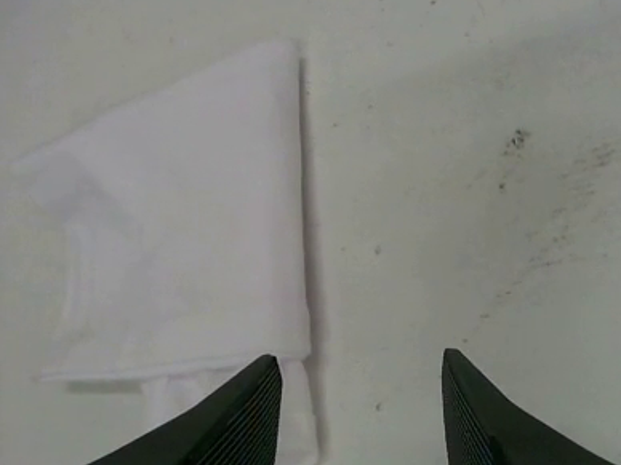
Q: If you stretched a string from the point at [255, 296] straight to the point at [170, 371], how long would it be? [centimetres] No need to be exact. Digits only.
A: 7
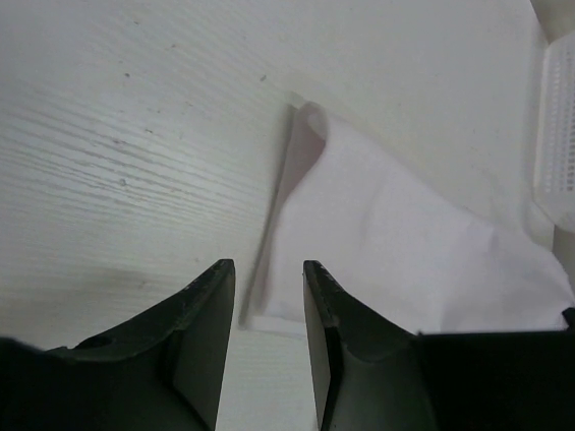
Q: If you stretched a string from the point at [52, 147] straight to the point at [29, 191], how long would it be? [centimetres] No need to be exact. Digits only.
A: 2
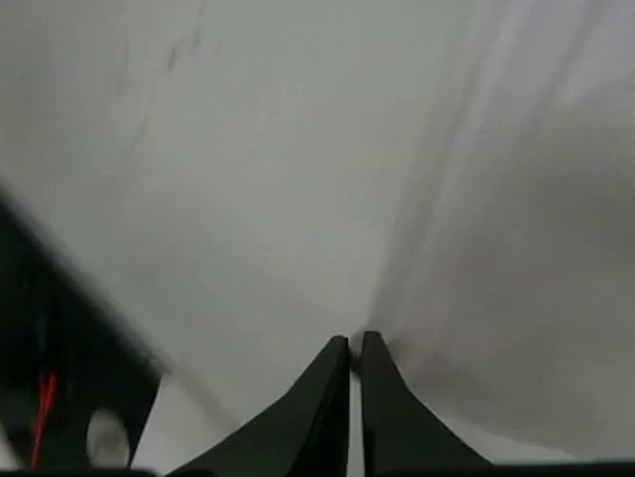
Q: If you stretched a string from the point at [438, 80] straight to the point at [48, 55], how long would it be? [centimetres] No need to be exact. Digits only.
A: 23
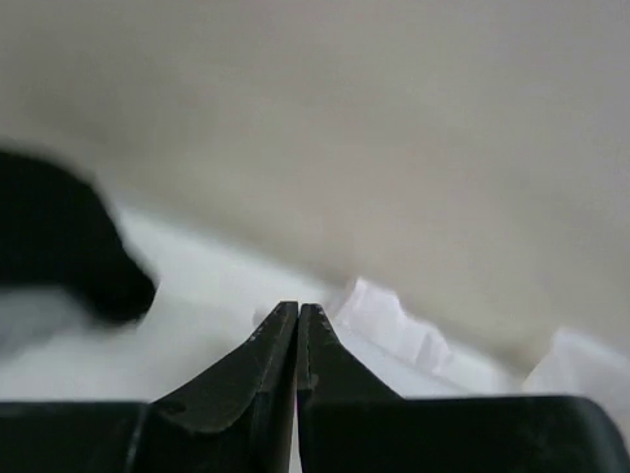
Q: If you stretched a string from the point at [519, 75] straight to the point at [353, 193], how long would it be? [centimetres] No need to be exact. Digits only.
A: 23
